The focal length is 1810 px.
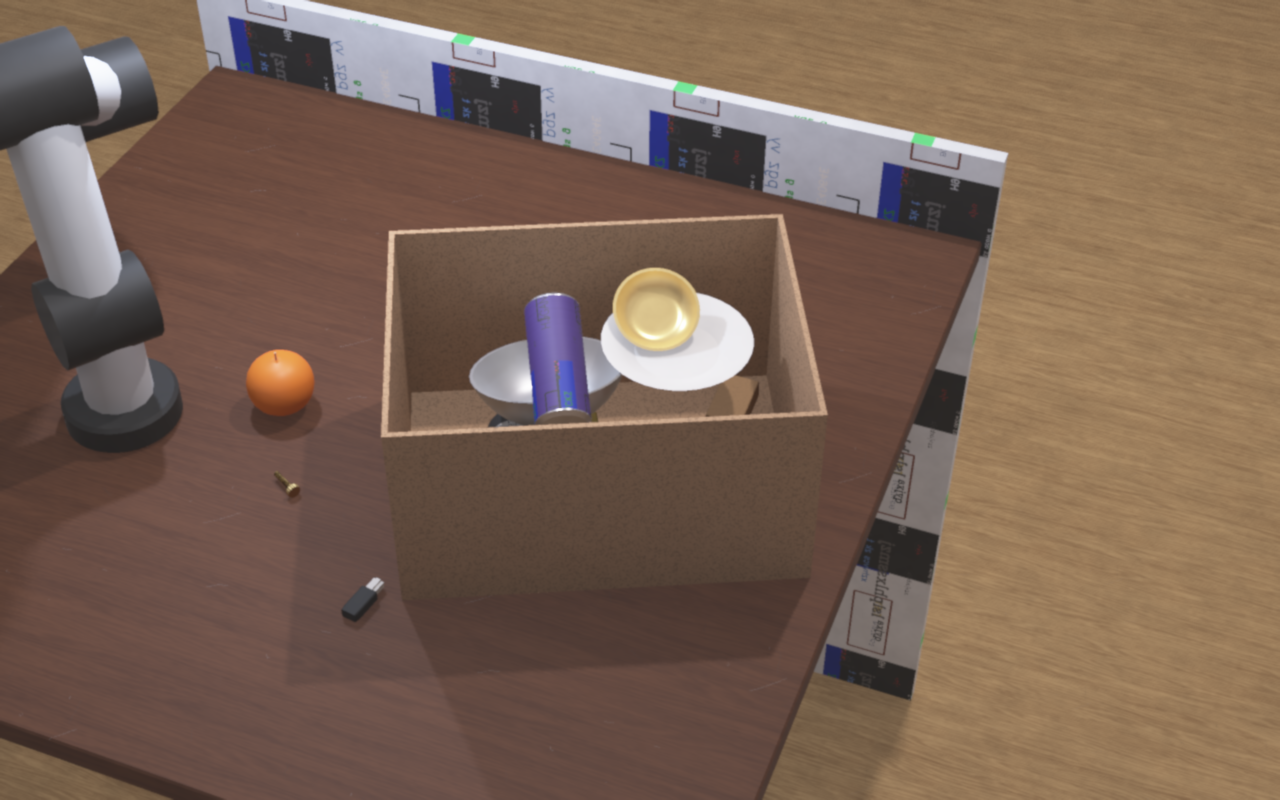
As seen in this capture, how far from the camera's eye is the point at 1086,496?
3.095 metres

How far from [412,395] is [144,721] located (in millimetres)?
481

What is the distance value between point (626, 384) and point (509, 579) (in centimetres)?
32.1

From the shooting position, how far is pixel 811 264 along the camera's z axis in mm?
2139

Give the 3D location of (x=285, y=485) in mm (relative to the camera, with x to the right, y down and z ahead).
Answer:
(-364, 88, 1855)

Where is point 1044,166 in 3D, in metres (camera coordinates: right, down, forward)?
(0.852, -0.492, 3.804)

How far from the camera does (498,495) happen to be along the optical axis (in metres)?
1.665

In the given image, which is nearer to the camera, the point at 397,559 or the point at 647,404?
the point at 397,559

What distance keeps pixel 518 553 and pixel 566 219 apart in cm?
60.5

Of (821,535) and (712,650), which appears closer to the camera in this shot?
(712,650)

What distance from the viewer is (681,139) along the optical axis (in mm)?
2239

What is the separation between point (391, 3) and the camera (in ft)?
14.020

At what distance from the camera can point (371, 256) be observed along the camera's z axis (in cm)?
214.5

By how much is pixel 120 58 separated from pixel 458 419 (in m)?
0.522

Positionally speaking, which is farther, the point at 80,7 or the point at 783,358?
the point at 80,7

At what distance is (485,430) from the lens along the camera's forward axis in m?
1.610

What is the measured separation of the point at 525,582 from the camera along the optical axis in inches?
68.87

